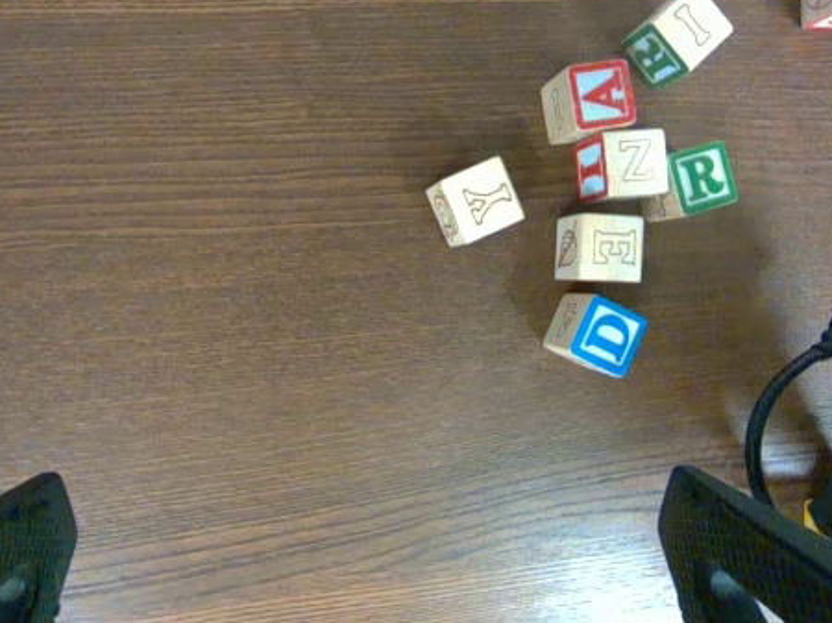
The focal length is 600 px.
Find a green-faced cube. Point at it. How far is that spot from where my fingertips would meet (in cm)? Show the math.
Where the fingertips would meet: at (365, 503), depth ≈ 9.5 cm
Green-faced cube: at (705, 191), depth ≈ 28.0 cm
Forward = object depth - fingertip depth = 28.0 - 9.5 = 18.5 cm
Right of the fingertips ≈ 15.8 cm
Down from the fingertips ≈ -8.1 cm
Total distance = √(forward² + right² + down²) = √(18.5² + 15.8² + (-8.1)²) = 25.6 cm
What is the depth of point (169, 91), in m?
0.279
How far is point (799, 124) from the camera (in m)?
0.320
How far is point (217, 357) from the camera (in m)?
0.283
